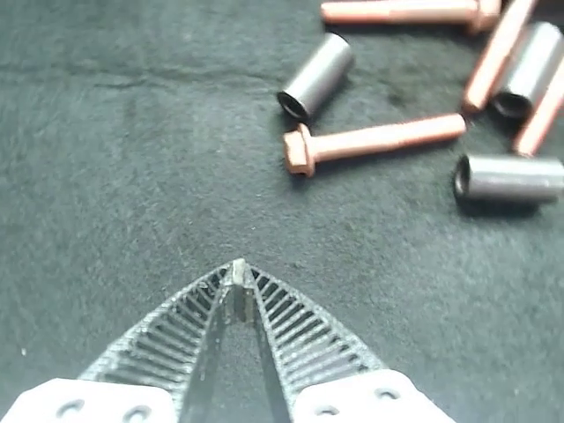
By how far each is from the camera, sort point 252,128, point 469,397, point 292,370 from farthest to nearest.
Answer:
point 252,128, point 469,397, point 292,370

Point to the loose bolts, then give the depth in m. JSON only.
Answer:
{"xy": [379, 142], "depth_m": 0.156}

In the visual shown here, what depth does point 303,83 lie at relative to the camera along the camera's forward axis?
0.16 metres

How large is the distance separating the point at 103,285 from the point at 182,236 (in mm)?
36

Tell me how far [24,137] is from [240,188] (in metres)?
0.10

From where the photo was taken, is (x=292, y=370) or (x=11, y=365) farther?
(x=11, y=365)

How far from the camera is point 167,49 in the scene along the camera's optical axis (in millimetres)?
185

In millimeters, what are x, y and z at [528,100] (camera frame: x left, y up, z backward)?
(-97, 44, -157)

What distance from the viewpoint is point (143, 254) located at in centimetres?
16.0

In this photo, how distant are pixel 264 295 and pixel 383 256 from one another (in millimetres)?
60

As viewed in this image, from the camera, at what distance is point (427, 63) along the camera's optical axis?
174 millimetres

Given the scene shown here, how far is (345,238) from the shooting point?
156 millimetres

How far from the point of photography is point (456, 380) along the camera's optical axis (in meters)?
0.14

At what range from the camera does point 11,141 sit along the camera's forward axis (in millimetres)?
179

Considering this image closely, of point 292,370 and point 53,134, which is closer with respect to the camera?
point 292,370

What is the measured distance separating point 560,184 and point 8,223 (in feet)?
0.71

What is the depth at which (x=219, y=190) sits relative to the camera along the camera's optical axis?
0.17 m

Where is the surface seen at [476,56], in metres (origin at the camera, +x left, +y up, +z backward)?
(-0.084, 0.067, -0.173)
